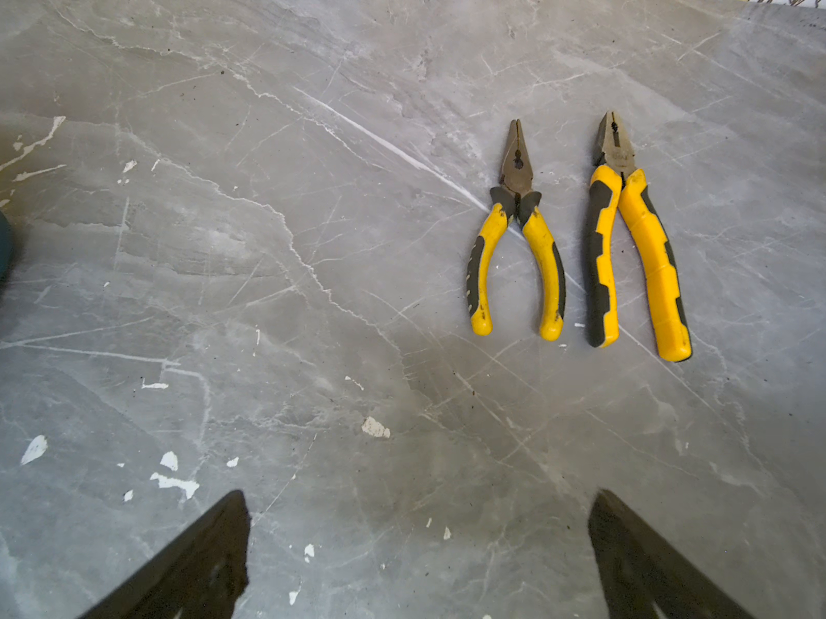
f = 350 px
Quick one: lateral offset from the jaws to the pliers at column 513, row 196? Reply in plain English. To line the gripper up with the pliers at column 513, row 196, it needs to move 65 millimeters to the right.
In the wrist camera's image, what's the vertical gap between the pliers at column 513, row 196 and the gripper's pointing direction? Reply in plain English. To line the gripper up with the pliers at column 513, row 196 in its own frame, it must move 48 millimeters up.
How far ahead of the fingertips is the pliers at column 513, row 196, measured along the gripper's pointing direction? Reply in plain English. Along where the gripper points, the separation between its tips and the pliers at column 513, row 196 is 177 millimeters.
